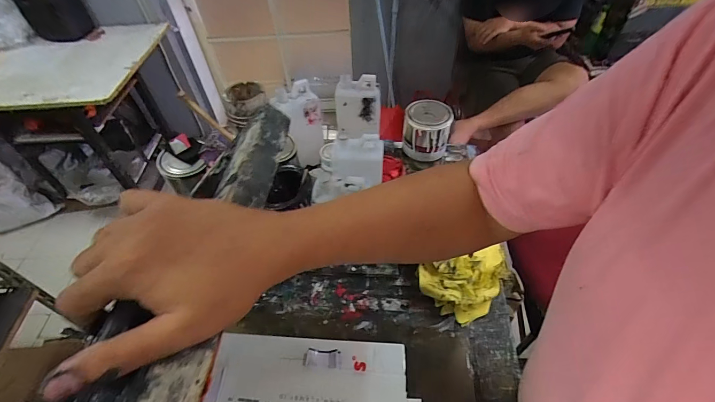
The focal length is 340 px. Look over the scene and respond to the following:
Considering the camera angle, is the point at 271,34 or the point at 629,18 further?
the point at 271,34

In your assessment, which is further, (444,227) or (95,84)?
(95,84)

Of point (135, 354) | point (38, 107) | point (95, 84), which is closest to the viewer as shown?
point (135, 354)

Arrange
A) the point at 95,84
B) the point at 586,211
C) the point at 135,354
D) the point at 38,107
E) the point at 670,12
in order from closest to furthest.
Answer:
the point at 135,354
the point at 586,211
the point at 38,107
the point at 95,84
the point at 670,12

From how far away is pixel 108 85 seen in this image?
1.474 m

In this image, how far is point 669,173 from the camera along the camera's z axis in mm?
214

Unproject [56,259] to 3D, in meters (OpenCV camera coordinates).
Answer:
(-1.761, 0.339, 1.993)

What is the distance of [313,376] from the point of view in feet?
1.879

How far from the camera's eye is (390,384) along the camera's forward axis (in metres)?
0.563

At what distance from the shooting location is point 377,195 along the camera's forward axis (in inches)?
11.72

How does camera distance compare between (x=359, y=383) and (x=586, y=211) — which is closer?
(x=586, y=211)

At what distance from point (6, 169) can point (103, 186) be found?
0.604 m

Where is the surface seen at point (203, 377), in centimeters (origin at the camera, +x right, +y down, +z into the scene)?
(-9.9, 11.3, 21.9)

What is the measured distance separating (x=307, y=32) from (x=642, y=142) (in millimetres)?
2194

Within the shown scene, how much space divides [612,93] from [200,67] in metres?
2.459

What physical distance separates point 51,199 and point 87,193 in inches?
19.80

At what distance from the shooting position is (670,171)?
213 millimetres

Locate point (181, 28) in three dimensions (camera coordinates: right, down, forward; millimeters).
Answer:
(-1068, -1048, 2074)

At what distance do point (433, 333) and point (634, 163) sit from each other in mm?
465

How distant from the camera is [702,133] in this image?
0.654 feet

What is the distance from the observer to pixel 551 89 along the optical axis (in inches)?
56.07

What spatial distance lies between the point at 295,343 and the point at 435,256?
38.4 centimetres

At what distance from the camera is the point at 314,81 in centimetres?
232.4
